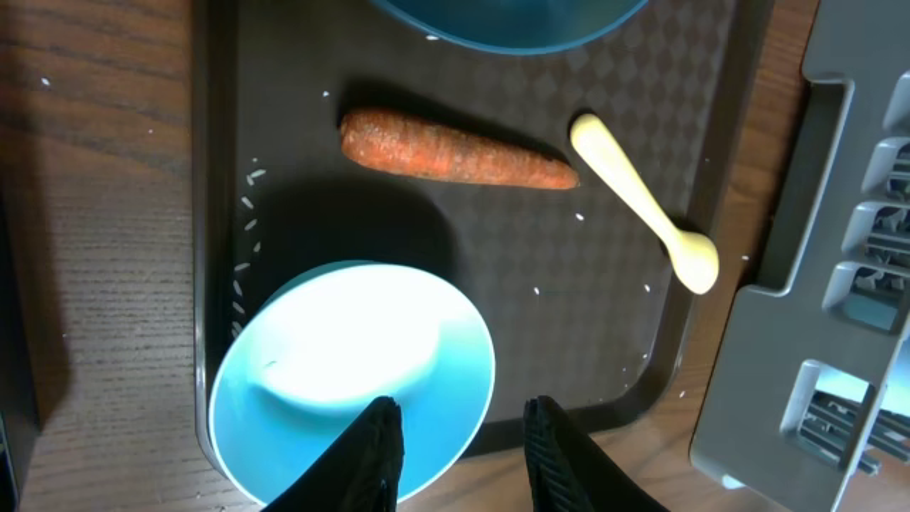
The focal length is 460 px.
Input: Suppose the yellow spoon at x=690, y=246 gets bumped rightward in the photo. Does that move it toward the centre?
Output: no
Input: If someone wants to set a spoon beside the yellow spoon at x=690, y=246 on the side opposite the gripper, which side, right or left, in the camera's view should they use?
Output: right
